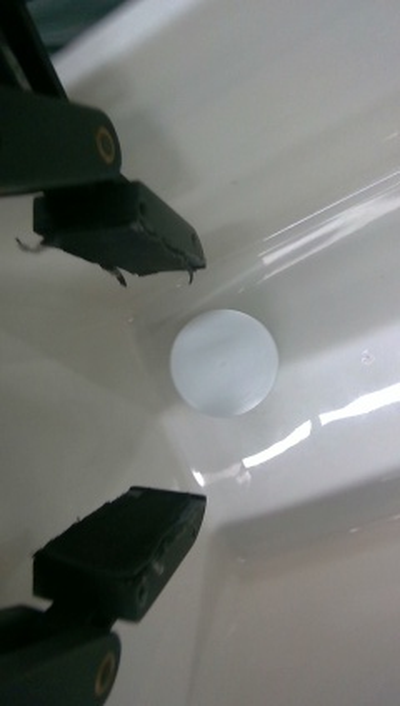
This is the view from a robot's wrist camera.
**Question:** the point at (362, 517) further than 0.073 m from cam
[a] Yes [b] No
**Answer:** [a]

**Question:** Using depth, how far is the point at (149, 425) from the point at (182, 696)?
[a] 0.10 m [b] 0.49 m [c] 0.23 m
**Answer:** [a]

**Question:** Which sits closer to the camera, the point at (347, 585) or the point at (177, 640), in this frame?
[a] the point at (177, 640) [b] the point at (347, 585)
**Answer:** [a]

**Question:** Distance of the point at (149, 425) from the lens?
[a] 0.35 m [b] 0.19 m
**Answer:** [b]

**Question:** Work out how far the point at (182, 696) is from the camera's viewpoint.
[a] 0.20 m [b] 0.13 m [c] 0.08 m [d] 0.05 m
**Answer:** [b]

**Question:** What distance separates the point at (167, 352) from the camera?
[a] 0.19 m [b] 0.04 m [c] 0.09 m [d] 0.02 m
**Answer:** [a]

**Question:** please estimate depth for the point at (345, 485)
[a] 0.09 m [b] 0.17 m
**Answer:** [b]

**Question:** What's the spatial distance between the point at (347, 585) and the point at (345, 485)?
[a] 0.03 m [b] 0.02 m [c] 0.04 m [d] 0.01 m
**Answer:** [c]

